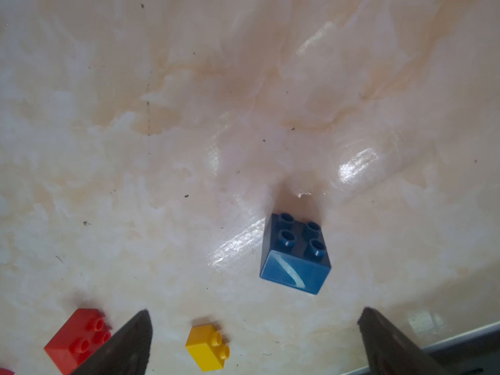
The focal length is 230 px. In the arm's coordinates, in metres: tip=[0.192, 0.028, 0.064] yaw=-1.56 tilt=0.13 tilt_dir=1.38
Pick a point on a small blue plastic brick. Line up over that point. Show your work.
Small blue plastic brick: at (296, 266)
Where the gripper would land: (258, 277)
Gap right in the picture ≈ 0.019 m
Gap up in the picture ≈ 0.008 m
Picture right, in the arm's axes = (cos(yaw), sin(yaw)) = (cos(-1.56), sin(-1.56)) = (0.011, -1.000)
Picture up, in the arm's axes = (-sin(yaw), cos(yaw)) = (1.000, 0.011)
Move = gap right * picture right + gap up * picture up = 0.019 * (0.011, -1.000) + 0.008 * (1.000, 0.011) = (0.008, -0.019) m
Target = tip + move = (0.192, 0.028) + (0.008, -0.019) = (0.200, 0.009) m
Length of the move = sqrt(0.008^2 + (-0.019)^2) = 0.021 m
Lined up to begin with (within 0.02 m)? 0.021 >= 0.02, so no
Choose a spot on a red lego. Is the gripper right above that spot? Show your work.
Red lego: at (83, 333)
Where the gripper would land: (258, 277)
Gap right in the picture ≈ -0.137 m
Gap up in the picture ≈ -0.082 m
Picture right, in the arm's axes = (cos(yaw), sin(yaw)) = (cos(-1.56), sin(-1.56)) = (0.011, -1.000)
Picture up, in the arm's axes = (-sin(yaw), cos(yaw)) = (1.000, 0.011)
Move = gap right * picture right + gap up * picture up = -0.137 * (0.011, -1.000) + (-0.082) * (1.000, 0.011) = (-0.084, 0.136) m
Target = tip + move = (0.192, 0.028) + (-0.084, 0.136) = (0.108, 0.164) m
Length of the move = sqrt((-0.084)^2 + 0.136^2) = 0.160 m
Lined up (within 0.02 m)? 0.160 >= 0.02, so no
